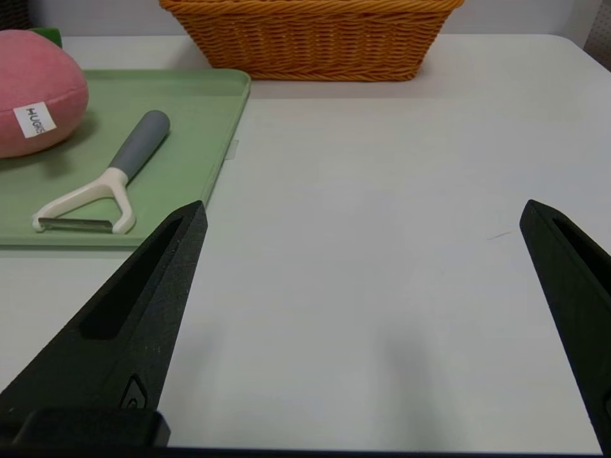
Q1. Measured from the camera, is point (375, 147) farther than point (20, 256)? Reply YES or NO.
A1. YES.

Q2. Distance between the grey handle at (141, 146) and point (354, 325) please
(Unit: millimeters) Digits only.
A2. 224

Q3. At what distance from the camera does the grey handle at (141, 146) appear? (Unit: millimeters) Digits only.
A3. 331

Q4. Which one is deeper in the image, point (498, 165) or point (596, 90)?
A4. point (596, 90)

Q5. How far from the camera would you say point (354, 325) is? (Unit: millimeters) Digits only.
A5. 218

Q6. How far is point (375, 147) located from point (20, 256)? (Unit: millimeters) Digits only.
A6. 267

